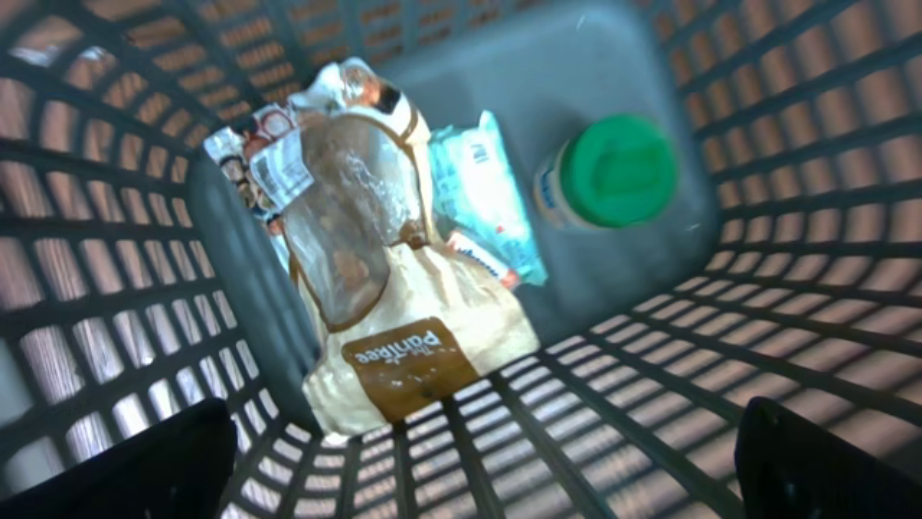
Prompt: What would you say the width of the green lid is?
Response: roughly 6.9cm

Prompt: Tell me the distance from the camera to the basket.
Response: roughly 22.8cm

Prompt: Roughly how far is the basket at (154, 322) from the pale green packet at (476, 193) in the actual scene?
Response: roughly 20.1cm

